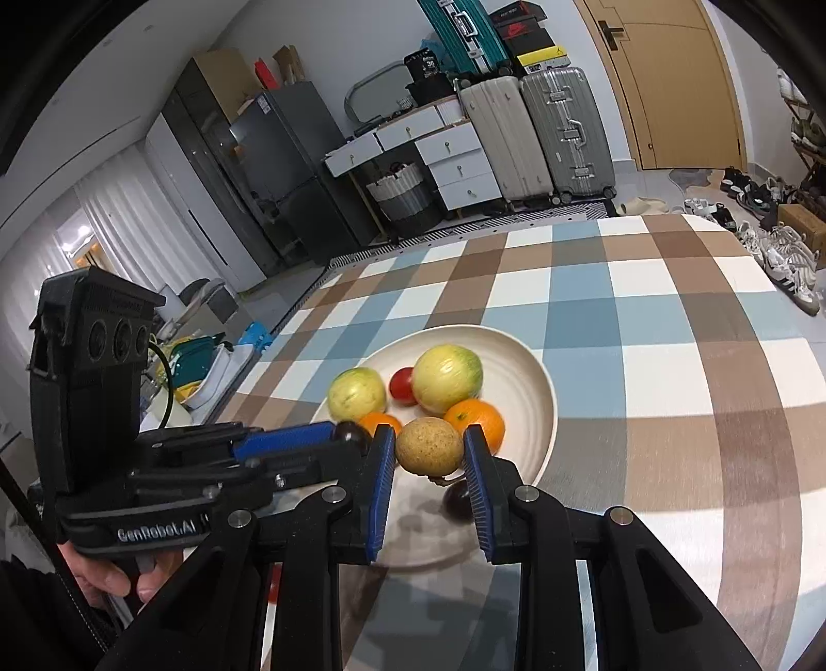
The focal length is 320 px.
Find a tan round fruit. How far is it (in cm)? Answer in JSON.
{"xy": [428, 445], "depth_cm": 11.6}
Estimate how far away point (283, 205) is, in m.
2.028
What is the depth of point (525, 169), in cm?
141.9
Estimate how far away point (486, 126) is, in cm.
129.3
